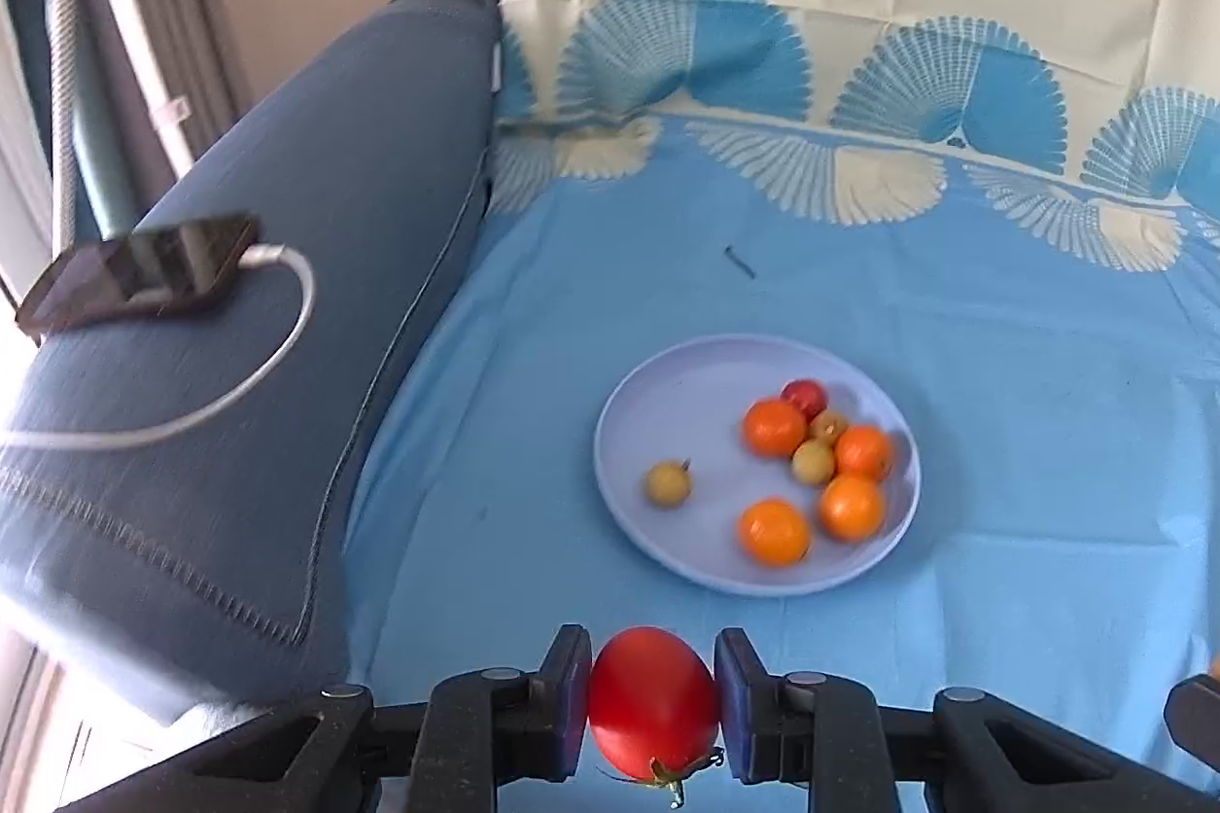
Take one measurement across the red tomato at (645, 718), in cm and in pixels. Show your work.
True size ≈ 2.6 cm
Opposite edges: (609, 763), (698, 656)
Size in the image = √((698 − 609)² + (763 − 656)²) = 139 px
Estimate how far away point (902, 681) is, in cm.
35.6
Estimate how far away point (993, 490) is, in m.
0.434
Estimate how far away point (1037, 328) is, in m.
0.531
